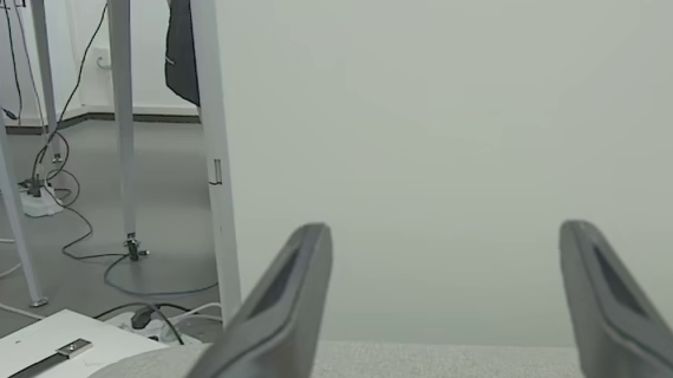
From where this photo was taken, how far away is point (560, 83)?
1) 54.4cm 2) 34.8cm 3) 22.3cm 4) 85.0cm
1)
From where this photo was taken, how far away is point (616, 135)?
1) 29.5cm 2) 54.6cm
2)
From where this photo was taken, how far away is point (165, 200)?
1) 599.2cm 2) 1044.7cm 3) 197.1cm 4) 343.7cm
3)
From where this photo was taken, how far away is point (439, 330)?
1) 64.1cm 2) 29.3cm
1)
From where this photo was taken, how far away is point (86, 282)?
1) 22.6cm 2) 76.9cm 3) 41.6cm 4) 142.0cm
4)
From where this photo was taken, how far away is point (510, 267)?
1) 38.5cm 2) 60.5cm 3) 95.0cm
2)
